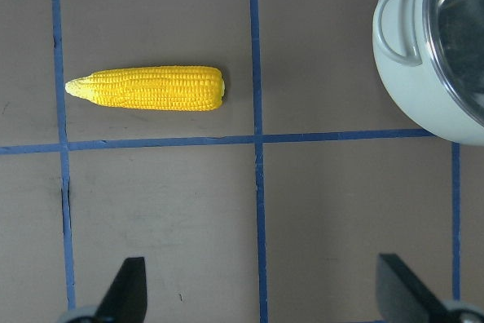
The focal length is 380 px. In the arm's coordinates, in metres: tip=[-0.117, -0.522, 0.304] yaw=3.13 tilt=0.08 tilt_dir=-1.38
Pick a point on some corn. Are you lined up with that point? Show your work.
Corn: at (171, 88)
Spot straight below the gripper: (243, 169)
Offset right in the picture ≈ -0.080 m
Offset up in the picture ≈ 0.096 m
Picture right, in the arm's axes = (cos(yaw), sin(yaw)) = (cos(3.13), sin(3.13)) = (-1.000, 0.012)
Picture up, in the arm's axes = (-sin(yaw), cos(yaw)) = (-0.012, -1.000)
Move = offset right × picture right + offset up × picture up = -0.080 × (-1.000, 0.012) + 0.096 × (-0.012, -1.000) = (0.079, -0.097) m
Target = tip + move = (-0.117, -0.522) + (0.079, -0.097) = (-0.038, -0.619) m
Length of the move = √(0.079² + (-0.097)²) = 0.125 m
Lined up (within 0.02 m)? 0.125 ≥ 0.02, so no
